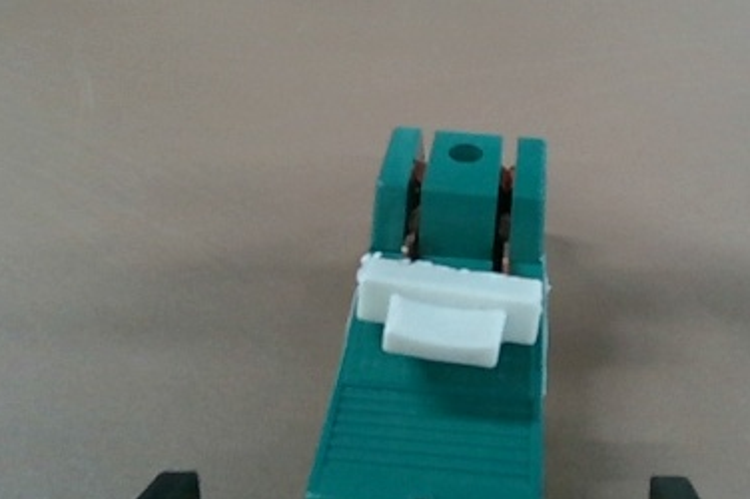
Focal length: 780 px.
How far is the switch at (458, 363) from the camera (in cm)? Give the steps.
True size ~ 4.3 cm
Endpoints: (342, 358), (545, 368)
Size in pixels = sqrt((545 - 342)**2 + (368 - 358)**2) = 203 px
Distance from the camera = focal length * true size / size in pixels = 780 * 4.3 / 203 = 16.5 cm
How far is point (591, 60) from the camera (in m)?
0.352
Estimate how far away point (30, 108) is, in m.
0.298
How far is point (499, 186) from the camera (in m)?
0.193
